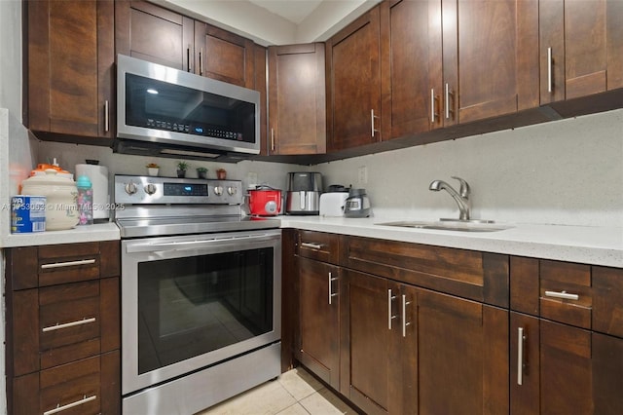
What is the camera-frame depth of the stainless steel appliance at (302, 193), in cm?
222.5
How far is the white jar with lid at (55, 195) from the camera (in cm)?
118.2
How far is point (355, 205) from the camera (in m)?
1.904
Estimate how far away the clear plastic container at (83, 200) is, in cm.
144.8
